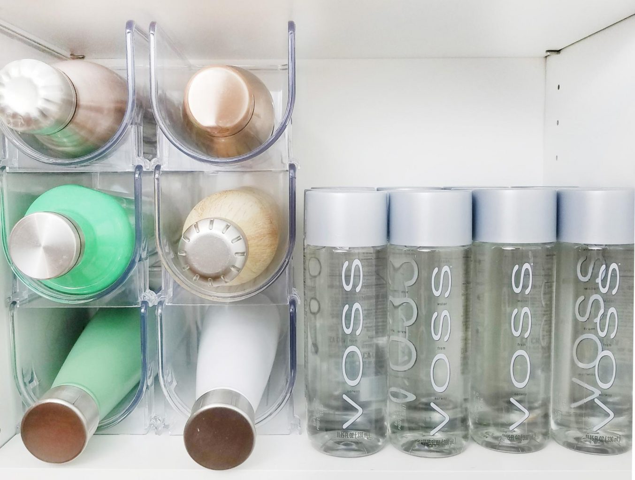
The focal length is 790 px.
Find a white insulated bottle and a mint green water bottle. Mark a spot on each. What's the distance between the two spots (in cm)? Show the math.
White insulated bottle: pixel (230, 382), depth ≈ 51.8 cm
Mint green water bottle: pixel (86, 386), depth ≈ 52.3 cm
Difference in the image plane ≈ 9.6 cm
Depth difference = 52.3 - 51.8 = 0.5 cm
Straight-line distance = √(difference in the image plane² + depth difference²) = √(9.6² + 0.5²) = 9.6 cm
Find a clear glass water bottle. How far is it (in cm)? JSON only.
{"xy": [346, 320], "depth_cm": 51.5}
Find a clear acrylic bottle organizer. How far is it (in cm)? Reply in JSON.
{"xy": [172, 97], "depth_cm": 55.8}
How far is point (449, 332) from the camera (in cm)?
51.6
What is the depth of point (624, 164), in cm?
55.2
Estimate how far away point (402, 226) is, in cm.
51.4
